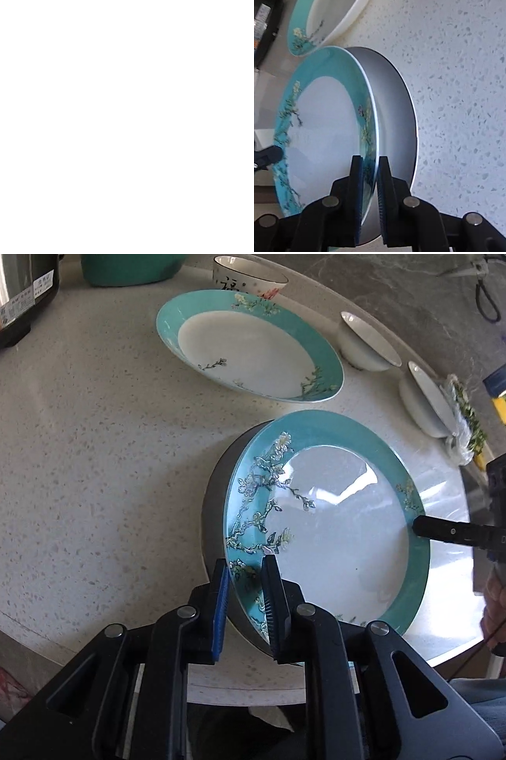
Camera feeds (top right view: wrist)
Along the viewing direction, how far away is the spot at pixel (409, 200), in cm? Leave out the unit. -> 8.4
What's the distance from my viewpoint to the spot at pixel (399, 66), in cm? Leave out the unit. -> 17.5
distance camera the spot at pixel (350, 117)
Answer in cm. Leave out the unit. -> 17.5
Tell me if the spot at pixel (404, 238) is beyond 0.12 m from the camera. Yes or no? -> No
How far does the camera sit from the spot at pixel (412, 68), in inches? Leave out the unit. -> 6.5
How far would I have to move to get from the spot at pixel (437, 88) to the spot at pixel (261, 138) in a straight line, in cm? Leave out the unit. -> 40.1
